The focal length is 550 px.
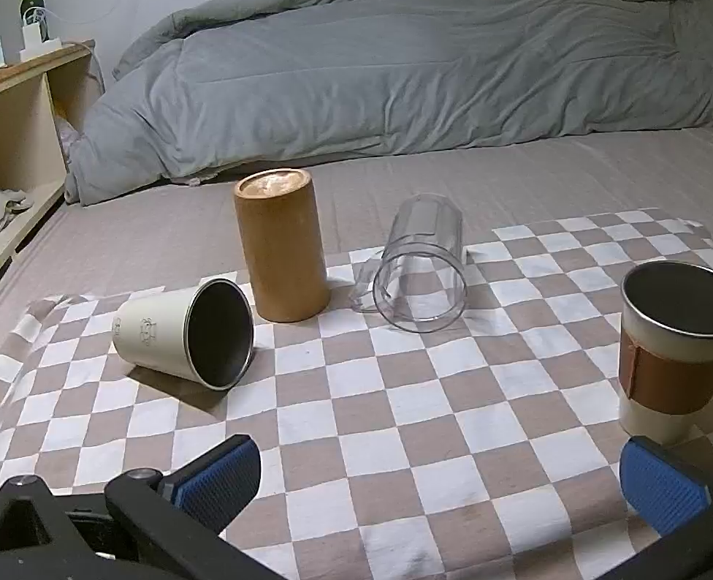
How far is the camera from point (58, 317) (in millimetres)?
540

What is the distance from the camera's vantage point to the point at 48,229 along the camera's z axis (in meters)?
0.904

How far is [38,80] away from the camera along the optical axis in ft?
3.176

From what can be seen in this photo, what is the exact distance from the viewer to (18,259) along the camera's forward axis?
81.4 cm

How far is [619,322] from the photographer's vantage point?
0.427 meters

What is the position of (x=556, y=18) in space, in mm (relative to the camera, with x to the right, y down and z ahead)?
(480, -696, 1194)

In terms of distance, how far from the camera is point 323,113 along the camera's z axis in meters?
1.055

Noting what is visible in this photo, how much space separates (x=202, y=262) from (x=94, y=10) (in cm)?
98.0

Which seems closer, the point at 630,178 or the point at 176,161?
the point at 630,178

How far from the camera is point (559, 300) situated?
1.530 ft

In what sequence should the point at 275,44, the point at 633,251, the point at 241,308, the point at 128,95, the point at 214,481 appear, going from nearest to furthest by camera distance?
the point at 214,481 → the point at 241,308 → the point at 633,251 → the point at 128,95 → the point at 275,44

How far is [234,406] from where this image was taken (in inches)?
15.72

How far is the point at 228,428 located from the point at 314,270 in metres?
0.165

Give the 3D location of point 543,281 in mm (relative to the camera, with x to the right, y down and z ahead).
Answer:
(175, -8, 495)

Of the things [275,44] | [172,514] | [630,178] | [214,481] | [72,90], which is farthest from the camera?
[72,90]

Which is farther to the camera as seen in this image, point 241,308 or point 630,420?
point 241,308

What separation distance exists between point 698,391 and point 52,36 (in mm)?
1600

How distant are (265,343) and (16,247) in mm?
706

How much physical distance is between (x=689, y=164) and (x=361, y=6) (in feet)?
2.747

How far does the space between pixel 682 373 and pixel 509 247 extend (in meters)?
0.303

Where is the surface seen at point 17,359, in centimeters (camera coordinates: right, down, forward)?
(-38.6, 7.2, 52.5)

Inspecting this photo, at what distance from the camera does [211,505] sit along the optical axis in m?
0.114

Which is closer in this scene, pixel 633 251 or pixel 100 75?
pixel 633 251
